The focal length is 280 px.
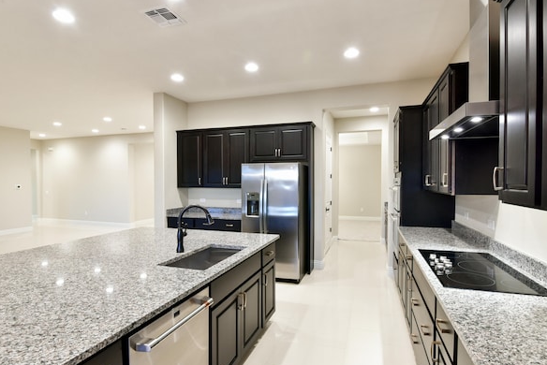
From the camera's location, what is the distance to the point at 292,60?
351 cm

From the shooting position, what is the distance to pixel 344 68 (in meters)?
3.75

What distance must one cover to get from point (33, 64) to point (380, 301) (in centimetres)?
528

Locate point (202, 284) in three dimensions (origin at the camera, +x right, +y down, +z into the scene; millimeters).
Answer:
(-383, 554, 1508)

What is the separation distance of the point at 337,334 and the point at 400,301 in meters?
1.09

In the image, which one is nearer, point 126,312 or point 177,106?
point 126,312

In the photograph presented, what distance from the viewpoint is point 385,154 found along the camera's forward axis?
6.25 metres

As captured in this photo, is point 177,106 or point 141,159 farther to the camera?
point 141,159

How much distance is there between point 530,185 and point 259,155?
3710 millimetres

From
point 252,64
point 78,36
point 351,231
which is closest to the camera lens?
point 78,36

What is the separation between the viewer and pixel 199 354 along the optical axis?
1528 mm

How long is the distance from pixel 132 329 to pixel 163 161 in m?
4.06

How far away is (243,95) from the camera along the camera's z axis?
16.3 feet

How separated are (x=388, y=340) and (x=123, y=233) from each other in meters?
2.76

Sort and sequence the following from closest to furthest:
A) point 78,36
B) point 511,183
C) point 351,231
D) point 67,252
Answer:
point 511,183 → point 67,252 → point 78,36 → point 351,231

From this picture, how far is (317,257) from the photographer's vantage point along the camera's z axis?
4.61 m

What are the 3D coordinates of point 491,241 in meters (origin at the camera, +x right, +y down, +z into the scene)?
(1.81, 0.50, 2.26)

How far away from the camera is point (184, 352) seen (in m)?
1.40

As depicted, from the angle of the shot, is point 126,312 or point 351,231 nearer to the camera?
point 126,312

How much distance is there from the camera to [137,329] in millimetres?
1128

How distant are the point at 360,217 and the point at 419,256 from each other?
8301mm

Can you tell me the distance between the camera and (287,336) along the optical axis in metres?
2.60

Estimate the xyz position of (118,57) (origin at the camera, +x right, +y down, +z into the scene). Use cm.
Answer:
(-188, -152, 346)
